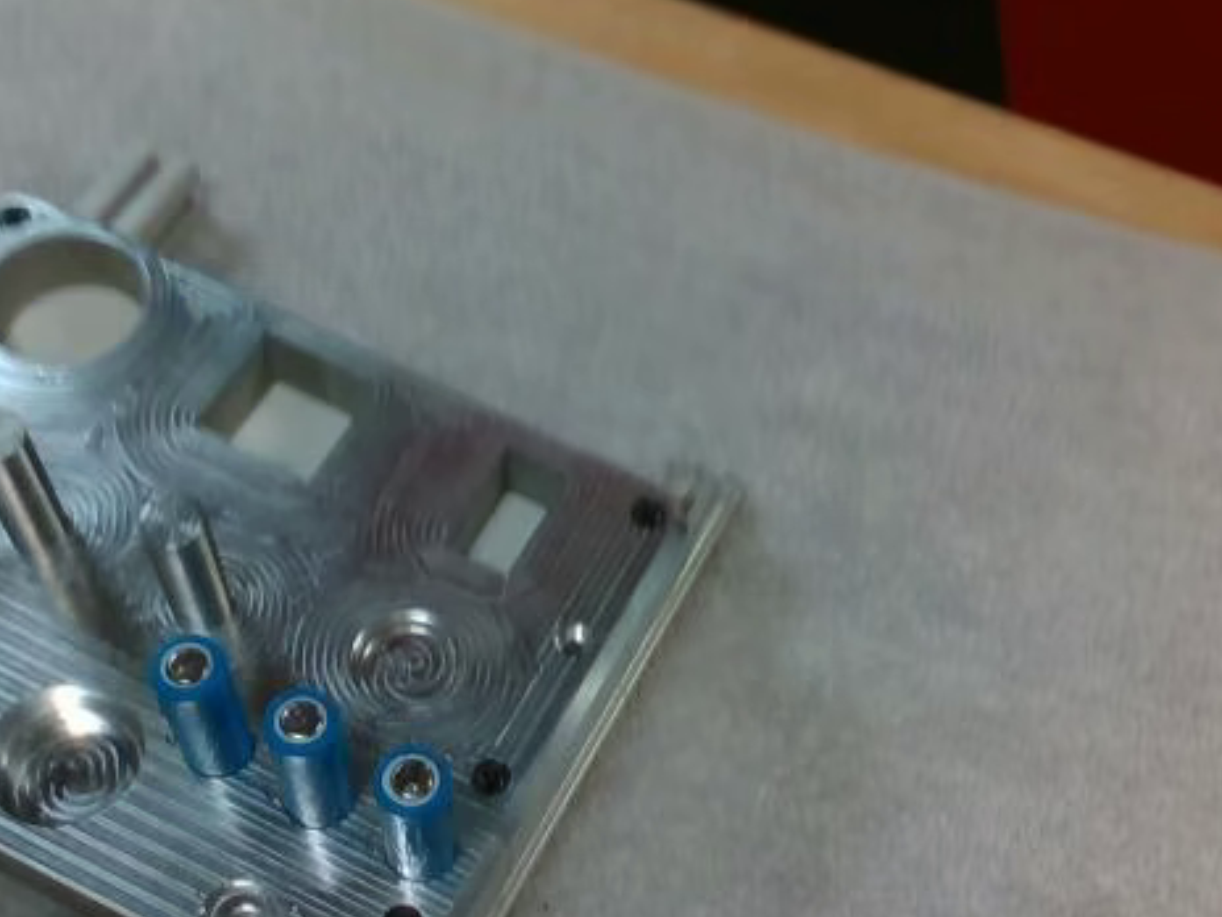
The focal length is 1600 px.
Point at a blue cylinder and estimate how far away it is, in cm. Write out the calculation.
Position in the image: (190, 673)
Edge pixels: (167, 717), (237, 695)
Size in the image = √((237 − 167)² + (717 − 695)²) = 73 px
Physical size ≈ 1.8 cm
Depth = focal length × physical size / size in the image = 1600 × 1.8 / 73 = 39.5 cm
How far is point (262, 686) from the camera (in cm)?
43.7
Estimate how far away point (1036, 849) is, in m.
0.49
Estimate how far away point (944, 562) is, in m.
0.54
